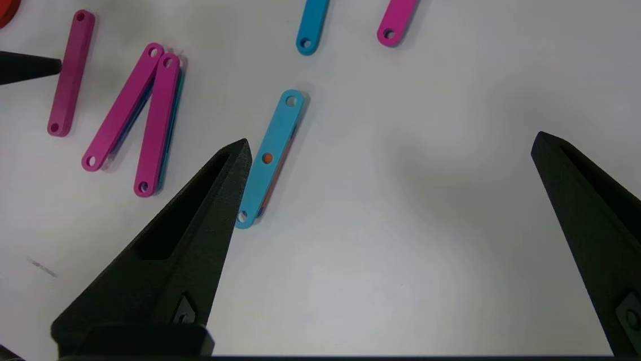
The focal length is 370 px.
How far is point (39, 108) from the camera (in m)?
0.358
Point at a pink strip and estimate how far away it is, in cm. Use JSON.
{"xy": [83, 18], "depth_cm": 36.7}
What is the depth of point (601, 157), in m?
0.263
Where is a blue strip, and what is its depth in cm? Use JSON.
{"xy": [314, 14], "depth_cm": 31.3}
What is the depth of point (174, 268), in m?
0.074
